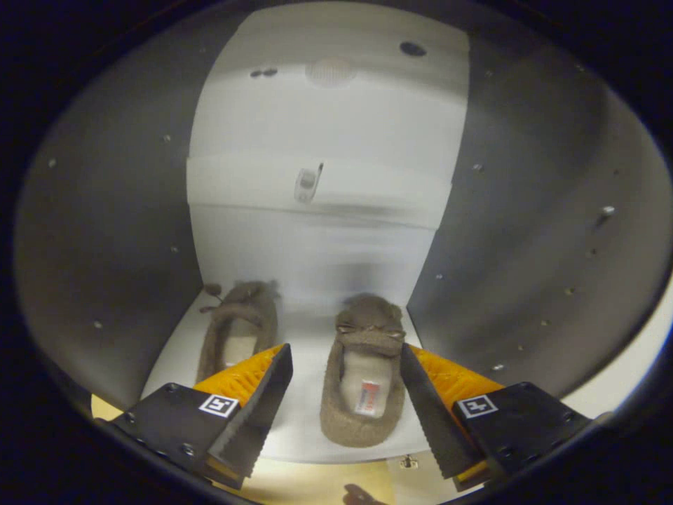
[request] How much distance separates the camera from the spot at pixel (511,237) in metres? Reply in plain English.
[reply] It's 0.138 metres away.
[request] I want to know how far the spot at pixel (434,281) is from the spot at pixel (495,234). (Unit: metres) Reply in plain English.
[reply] Roughly 0.121 metres in a straight line.
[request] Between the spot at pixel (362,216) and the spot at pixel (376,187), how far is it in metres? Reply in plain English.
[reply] It comes to 0.043 metres.
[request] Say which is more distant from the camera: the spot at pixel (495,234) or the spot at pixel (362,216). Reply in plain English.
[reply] The spot at pixel (362,216), I'd say.
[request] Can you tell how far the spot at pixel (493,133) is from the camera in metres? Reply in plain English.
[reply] Its depth is about 0.152 metres.
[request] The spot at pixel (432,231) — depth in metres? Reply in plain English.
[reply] Close to 0.280 metres.
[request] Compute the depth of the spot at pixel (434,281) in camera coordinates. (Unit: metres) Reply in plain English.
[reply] Approximately 0.263 metres.
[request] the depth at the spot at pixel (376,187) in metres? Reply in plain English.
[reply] Its depth is about 0.253 metres.
